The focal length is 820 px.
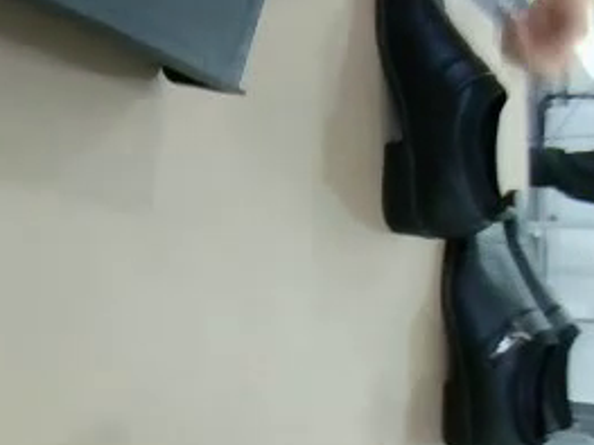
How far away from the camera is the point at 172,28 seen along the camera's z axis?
373mm

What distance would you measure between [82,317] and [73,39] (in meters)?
0.14

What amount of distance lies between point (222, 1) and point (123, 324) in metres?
0.18

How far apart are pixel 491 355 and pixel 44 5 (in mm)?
573

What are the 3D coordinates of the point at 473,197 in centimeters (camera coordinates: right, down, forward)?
(14.2, -2.2, 65.4)

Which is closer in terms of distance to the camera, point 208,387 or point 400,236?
point 208,387

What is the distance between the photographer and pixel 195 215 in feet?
1.59

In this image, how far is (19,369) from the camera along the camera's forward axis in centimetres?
37.1

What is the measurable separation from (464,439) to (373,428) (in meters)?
0.16

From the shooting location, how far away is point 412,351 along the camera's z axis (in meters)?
0.74

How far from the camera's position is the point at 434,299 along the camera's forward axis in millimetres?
780

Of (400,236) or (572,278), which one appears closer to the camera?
(400,236)

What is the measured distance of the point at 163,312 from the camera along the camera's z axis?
46.1cm

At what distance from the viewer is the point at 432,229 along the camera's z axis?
2.240 ft

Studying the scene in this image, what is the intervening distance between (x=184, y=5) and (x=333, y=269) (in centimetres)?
29.0

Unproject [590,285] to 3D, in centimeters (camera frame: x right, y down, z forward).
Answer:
(155.4, 28.7, 415.2)

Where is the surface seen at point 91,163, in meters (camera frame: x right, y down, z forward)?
(-0.105, -0.032, 0.417)

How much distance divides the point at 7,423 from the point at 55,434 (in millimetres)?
32

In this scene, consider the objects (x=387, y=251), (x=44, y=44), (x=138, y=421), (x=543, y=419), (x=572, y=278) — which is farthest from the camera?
(x=572, y=278)

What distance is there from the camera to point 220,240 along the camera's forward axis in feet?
1.66

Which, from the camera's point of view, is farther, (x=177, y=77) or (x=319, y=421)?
(x=319, y=421)

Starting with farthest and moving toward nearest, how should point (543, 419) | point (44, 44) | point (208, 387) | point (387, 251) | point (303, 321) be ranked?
point (543, 419)
point (387, 251)
point (303, 321)
point (208, 387)
point (44, 44)

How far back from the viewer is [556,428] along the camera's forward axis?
2.669 ft
